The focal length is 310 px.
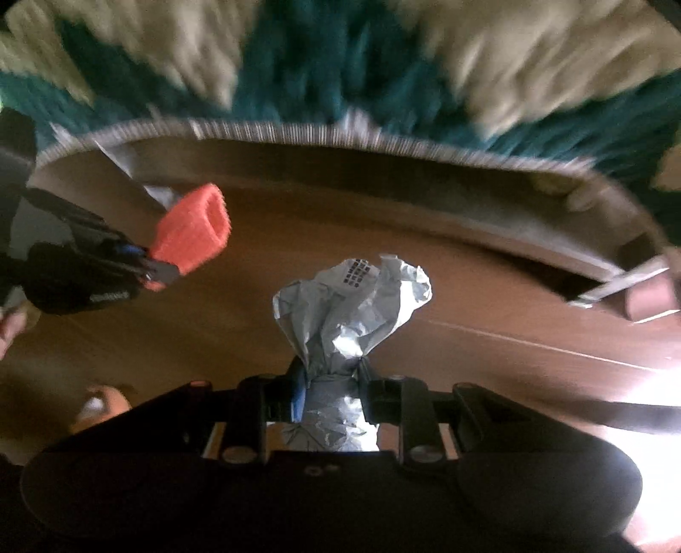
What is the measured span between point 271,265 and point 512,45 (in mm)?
319

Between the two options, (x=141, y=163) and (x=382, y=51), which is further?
(x=141, y=163)

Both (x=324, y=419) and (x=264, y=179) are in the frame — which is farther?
(x=264, y=179)

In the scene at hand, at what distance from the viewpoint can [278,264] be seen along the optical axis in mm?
356

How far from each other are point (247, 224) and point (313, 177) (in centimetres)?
14.1

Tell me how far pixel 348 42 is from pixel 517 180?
0.659 ft

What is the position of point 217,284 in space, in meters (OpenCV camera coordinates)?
(-0.138, -0.005, 0.361)

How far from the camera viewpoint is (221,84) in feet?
0.431

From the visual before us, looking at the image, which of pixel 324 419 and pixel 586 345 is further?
pixel 586 345

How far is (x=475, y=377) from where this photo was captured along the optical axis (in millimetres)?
305

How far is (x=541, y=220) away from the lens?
231mm

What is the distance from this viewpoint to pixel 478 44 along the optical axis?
8.1 centimetres

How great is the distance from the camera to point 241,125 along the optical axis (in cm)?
16.7

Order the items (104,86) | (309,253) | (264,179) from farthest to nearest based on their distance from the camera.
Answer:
1. (309,253)
2. (264,179)
3. (104,86)

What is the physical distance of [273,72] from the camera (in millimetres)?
120

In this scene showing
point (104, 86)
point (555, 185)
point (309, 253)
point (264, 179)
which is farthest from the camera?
point (309, 253)

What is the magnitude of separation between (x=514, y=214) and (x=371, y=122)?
0.166 metres

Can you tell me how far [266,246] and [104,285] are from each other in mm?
210

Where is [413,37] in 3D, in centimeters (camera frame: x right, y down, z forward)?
(3.0, -9.4, 8.8)

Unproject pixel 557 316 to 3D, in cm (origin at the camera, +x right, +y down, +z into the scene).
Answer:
(26.8, 3.4, 30.9)

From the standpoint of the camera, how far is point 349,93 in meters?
0.128

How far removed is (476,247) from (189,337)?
35.3cm

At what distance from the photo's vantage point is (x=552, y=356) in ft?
0.981
